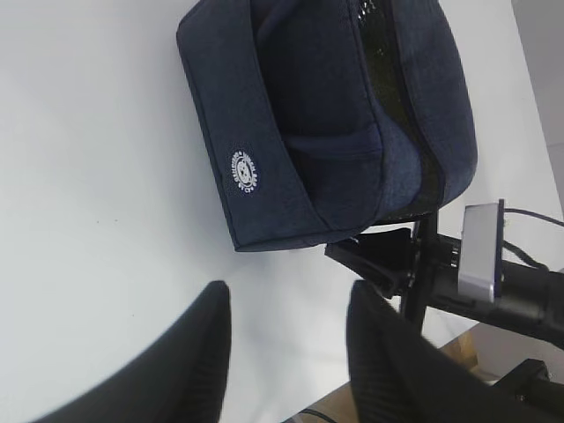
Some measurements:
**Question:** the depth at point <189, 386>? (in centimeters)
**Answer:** roughly 7.2 centimeters

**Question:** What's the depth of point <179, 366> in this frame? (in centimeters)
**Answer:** roughly 7.6 centimeters

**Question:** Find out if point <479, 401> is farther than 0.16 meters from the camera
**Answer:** no

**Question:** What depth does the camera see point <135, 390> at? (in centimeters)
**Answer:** roughly 6.9 centimeters

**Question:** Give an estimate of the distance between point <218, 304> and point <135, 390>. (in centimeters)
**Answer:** roughly 3.4 centimeters

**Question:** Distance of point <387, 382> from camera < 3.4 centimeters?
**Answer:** no

